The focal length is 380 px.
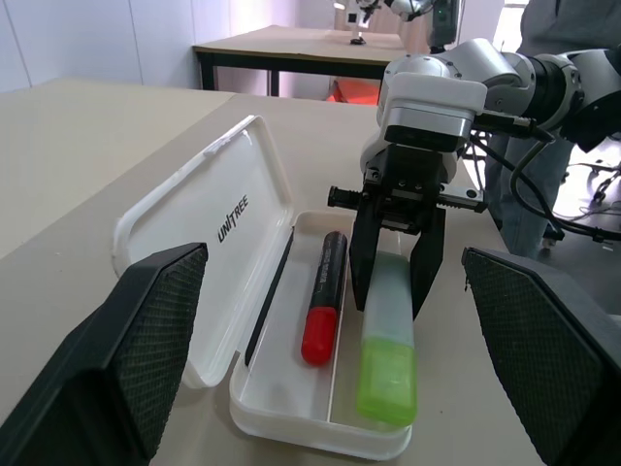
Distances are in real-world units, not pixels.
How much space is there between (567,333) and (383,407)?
0.114 meters

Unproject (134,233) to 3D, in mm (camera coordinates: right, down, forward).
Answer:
(-67, -1, 146)

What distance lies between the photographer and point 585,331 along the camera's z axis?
6.0 cm

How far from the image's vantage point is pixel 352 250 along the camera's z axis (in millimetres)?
239

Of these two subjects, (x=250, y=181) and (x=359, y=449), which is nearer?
(x=359, y=449)

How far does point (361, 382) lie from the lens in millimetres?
173

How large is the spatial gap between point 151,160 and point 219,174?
268 millimetres

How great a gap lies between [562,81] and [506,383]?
315 mm

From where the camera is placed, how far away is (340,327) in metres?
0.232

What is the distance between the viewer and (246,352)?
20.4 centimetres

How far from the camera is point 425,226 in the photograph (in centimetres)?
23.5

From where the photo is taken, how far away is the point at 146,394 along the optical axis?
0.066 meters

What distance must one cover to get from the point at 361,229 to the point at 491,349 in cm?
15.7

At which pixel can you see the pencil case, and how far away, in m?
(210,227), 0.209 m

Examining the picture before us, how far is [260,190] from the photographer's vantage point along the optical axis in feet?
0.930

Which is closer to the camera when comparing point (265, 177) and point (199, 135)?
point (265, 177)

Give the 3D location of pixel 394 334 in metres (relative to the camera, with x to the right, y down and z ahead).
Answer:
(0.043, 0.049, 0.193)

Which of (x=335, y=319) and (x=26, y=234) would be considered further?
(x=26, y=234)
